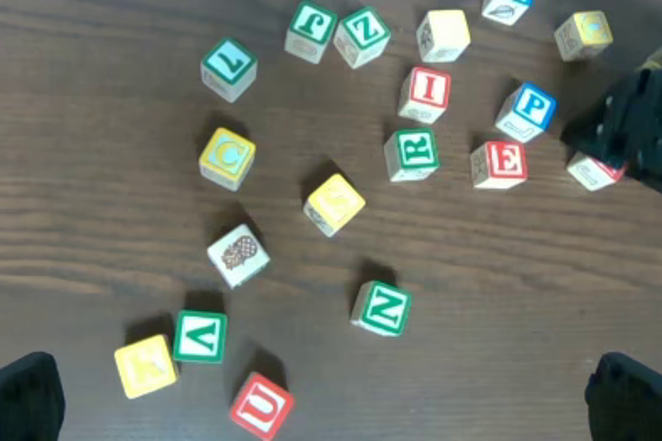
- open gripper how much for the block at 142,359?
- 0.031 m
